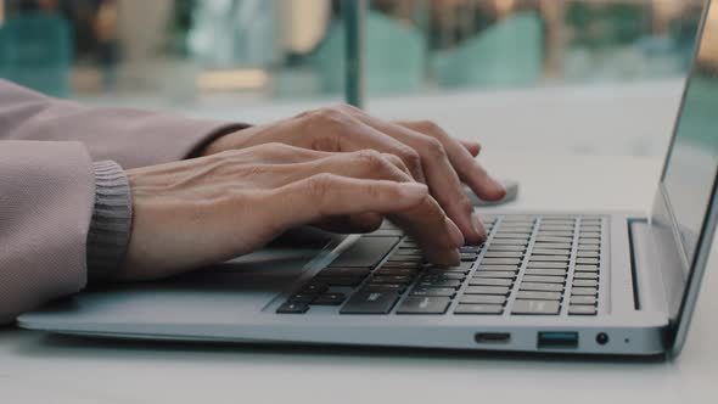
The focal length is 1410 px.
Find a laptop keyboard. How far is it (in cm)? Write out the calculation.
Position in the image: (471, 284)
Edges: (276, 310), (600, 259)
Span in pixels = sqrt((600 - 276)^2 + (310 - 259)^2) = 328 px
Real span: about 11.3 cm
Distance = focal length * real span / span in pixels = 1410 * 11.3 / 328 = 48.6 cm
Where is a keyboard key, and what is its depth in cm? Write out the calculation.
Position in the image: (365, 252)
Edges: (331, 265), (398, 240)
Span in pixels = sqrt((398 - 331)^2 + (265 - 240)^2) = 72 px
Real span: about 2.7 cm
Distance = focal length * real span / span in pixels = 1410 * 2.7 / 72 = 52.9 cm
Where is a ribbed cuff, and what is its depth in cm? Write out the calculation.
Position in the image: (108, 222)
Edges: (104, 280), (115, 162)
Span in pixels = sqrt((115 - 104)^2 + (280 - 162)^2) = 119 px
Real span: about 4.1 cm
Distance = focal length * real span / span in pixels = 1410 * 4.1 / 119 = 48.6 cm
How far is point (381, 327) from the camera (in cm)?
42.8
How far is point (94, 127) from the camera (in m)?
0.649
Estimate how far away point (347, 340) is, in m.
0.431
